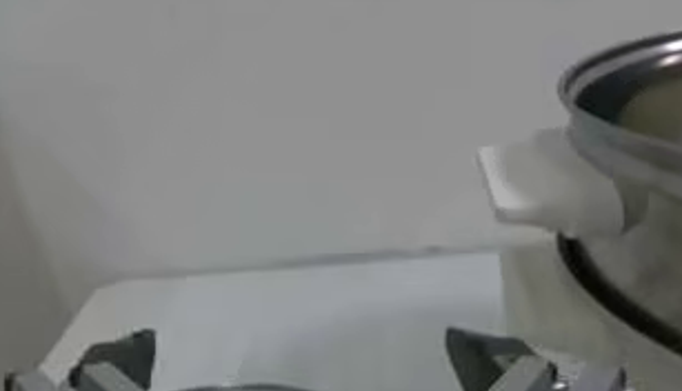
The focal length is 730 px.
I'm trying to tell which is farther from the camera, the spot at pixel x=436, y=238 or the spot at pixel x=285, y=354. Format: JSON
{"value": "spot at pixel x=436, y=238"}
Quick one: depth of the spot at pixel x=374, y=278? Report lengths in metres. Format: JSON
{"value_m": 0.662}
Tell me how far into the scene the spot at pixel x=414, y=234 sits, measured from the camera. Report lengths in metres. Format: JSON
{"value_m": 0.696}
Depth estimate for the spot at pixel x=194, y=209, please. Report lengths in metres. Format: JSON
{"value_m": 0.701}
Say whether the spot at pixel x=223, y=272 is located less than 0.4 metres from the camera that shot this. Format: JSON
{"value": false}
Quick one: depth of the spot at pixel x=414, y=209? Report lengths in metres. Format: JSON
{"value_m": 0.688}
